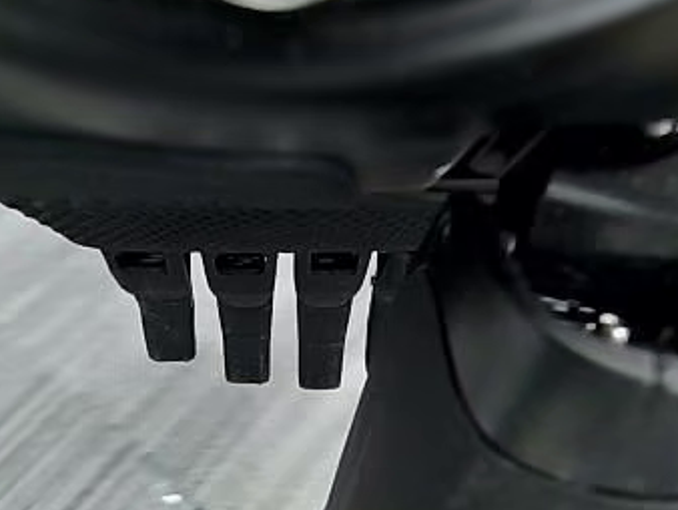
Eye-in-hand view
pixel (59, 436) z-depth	52.1 cm
